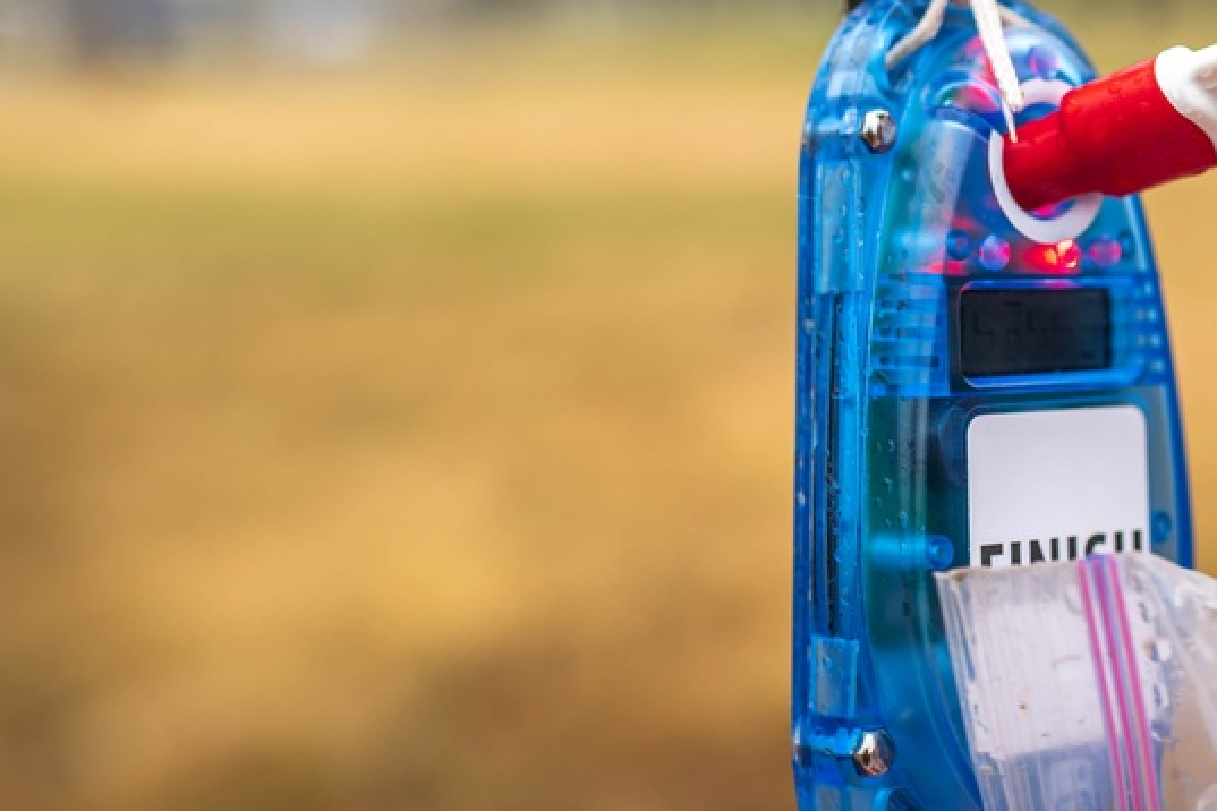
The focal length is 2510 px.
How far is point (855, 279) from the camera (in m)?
0.33
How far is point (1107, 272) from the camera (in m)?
0.35
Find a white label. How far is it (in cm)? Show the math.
Pixel: (1057, 483)
Endpoints: (968, 506), (1147, 463)
Span in pixels = √((1147 − 968)² + (506 − 463)²) = 184 px
Physical span ≈ 2.5 cm
Distance = focal length × physical span / span in pixels = 2510 × 2.5 / 184 = 34.1 cm
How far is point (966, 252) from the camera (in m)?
0.34
